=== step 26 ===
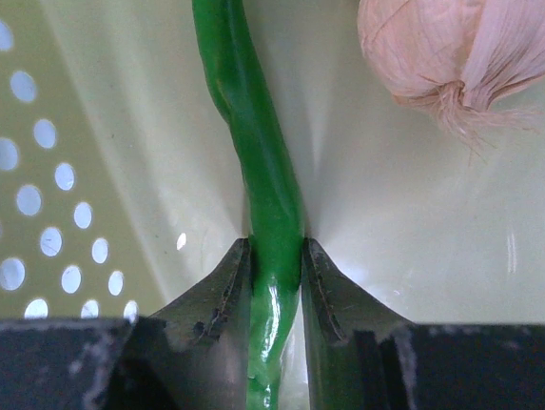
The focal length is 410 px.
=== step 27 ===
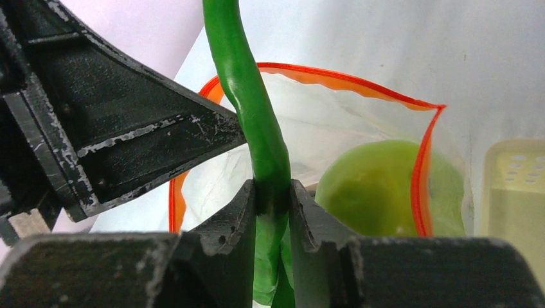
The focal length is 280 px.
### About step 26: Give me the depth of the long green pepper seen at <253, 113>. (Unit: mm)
107 mm

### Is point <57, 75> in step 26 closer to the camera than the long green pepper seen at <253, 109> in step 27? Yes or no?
no

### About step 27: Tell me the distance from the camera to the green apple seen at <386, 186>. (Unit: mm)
168 mm

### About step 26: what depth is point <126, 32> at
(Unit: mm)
130 mm

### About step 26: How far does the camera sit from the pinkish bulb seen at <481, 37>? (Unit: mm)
80 mm

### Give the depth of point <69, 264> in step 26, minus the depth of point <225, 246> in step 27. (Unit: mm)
69 mm

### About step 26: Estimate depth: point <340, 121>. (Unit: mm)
126 mm

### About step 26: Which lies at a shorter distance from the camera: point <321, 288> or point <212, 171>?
point <321, 288>

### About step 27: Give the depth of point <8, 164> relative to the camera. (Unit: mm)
82 mm

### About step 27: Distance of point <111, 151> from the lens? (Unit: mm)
111 mm

